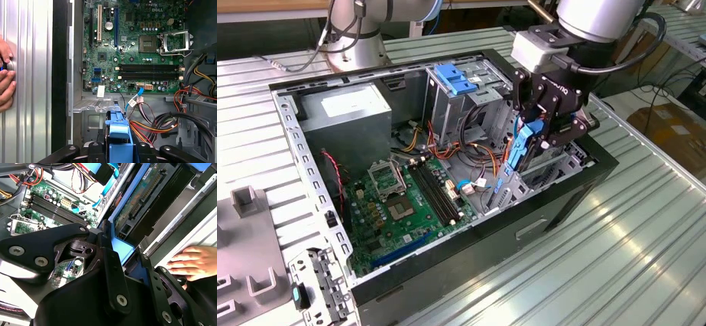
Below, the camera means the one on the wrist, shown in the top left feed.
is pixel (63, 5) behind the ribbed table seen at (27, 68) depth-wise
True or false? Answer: false
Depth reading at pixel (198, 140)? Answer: 12.8 inches
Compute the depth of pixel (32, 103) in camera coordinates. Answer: 13.9 inches
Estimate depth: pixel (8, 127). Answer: 13.9 inches
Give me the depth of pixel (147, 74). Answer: 12.5 inches
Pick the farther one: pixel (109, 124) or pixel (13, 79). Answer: pixel (13, 79)
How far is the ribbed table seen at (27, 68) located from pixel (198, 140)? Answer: 18.6 inches
